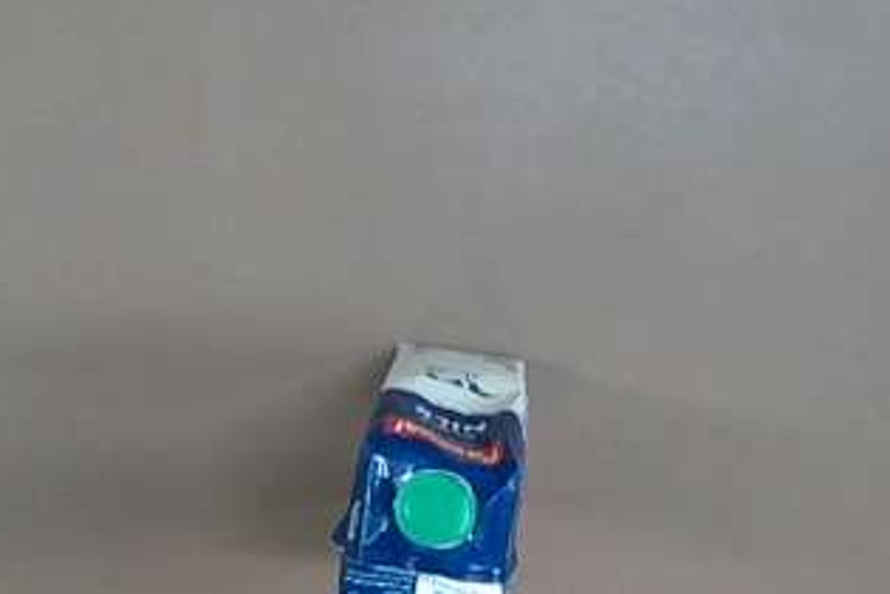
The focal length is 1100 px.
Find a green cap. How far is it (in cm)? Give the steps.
Position in the image: (433, 504)
Edges: (394, 509), (476, 509)
Size in the image = 476 - 394 = 82 px
Actual size ≈ 3.4 cm
Distance = focal length * actual size / size in the image = 1100 * 3.4 / 82 = 45.6 cm
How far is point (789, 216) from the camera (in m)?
0.638
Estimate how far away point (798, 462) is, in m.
0.658
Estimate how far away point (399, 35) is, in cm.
63.0
